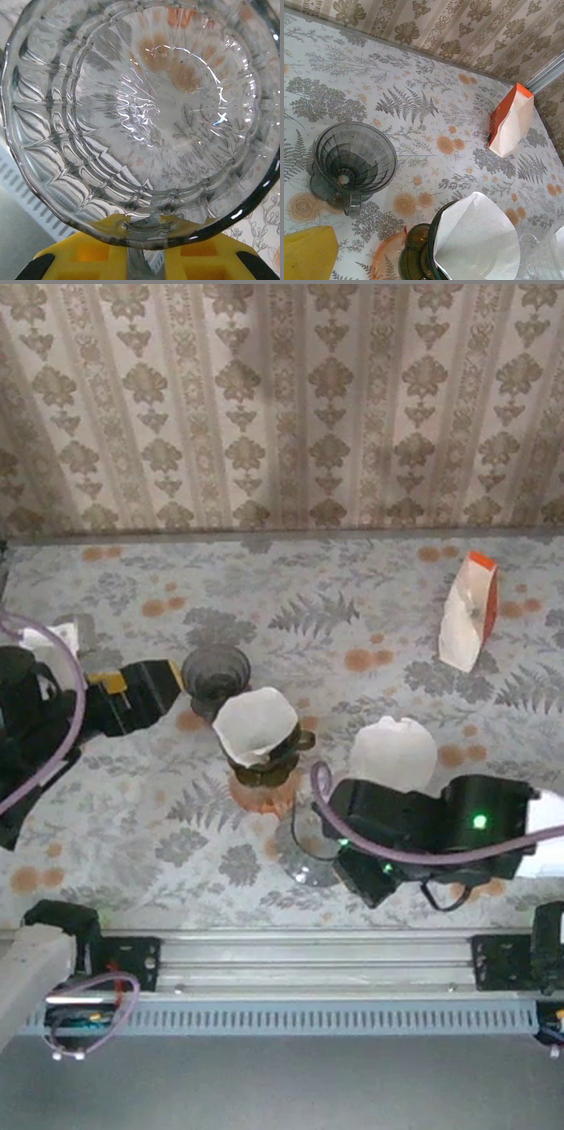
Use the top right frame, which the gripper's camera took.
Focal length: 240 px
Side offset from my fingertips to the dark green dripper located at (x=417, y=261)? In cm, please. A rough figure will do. For the dark green dripper located at (x=417, y=261): 4 cm to the left.
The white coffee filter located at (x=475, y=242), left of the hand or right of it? Right!
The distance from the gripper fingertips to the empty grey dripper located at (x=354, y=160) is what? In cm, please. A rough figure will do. Distance is 31 cm.
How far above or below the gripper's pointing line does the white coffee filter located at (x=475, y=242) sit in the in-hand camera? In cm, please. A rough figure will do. Around 15 cm down, I think.
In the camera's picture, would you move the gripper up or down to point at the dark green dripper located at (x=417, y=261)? Move down in the image.
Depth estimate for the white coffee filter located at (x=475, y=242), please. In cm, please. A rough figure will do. About 28 cm from the camera.
